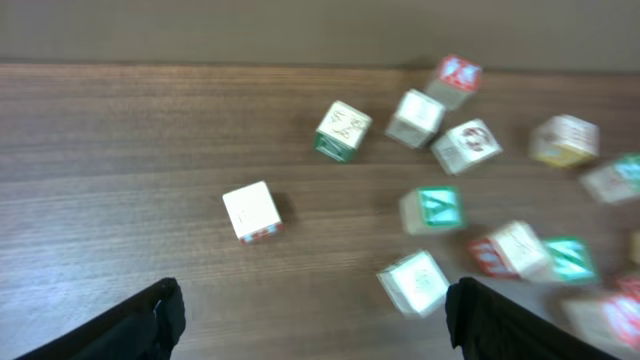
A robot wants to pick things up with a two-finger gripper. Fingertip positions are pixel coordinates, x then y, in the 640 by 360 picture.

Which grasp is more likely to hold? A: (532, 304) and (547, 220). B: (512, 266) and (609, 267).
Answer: A

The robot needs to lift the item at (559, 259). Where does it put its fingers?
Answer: [[511, 311], [512, 206]]

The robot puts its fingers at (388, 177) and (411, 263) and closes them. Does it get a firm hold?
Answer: No

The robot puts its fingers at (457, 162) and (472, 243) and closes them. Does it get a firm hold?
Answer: No

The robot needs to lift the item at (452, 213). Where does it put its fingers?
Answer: [[418, 182], [431, 250]]

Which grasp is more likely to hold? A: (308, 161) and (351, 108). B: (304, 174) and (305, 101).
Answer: A

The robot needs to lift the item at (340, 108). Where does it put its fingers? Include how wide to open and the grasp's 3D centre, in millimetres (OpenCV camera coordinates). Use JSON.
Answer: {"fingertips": [[310, 123], [368, 154]], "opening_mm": 53, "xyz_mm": [15, -34, 262]}

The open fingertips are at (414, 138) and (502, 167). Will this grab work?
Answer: No

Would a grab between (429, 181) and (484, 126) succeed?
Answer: Yes

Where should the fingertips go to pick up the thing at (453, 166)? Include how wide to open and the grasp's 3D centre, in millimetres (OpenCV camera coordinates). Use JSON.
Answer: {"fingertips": [[452, 122], [457, 185]], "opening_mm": 59, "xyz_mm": [114, -23, 273]}

